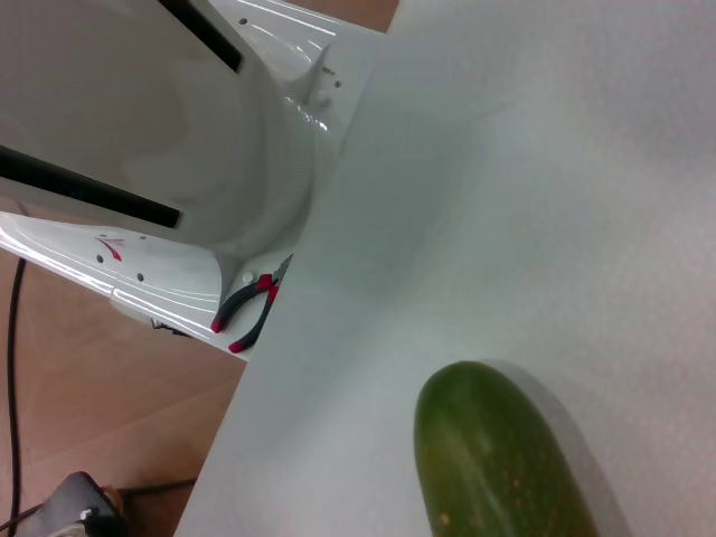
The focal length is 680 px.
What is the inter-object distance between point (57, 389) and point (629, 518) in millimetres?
1066

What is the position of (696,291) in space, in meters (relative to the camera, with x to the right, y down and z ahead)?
(0.101, 0.006, 0.209)

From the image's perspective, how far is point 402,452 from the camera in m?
0.222

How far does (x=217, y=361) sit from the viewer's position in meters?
1.056

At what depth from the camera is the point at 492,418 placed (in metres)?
0.184

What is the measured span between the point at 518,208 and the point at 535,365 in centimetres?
5.0

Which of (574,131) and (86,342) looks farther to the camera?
(86,342)

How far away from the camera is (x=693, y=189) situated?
210 mm

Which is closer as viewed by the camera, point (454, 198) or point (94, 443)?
point (454, 198)

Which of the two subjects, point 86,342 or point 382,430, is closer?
point 382,430

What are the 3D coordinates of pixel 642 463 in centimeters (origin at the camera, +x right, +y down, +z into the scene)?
(8.5, 5.9, 20.9)

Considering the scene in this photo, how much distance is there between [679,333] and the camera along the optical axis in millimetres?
209

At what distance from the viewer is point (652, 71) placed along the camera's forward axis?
0.701 feet

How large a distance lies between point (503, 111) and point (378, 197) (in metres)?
0.049

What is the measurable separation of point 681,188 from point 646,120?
0.079 feet

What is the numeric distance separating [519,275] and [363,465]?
0.265ft

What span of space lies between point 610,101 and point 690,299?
6.6 centimetres

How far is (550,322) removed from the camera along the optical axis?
215mm

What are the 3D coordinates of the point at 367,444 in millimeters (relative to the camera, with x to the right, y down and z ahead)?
(1, 58, 224)

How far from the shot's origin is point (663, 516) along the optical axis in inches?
8.15

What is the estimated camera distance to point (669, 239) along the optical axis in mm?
211
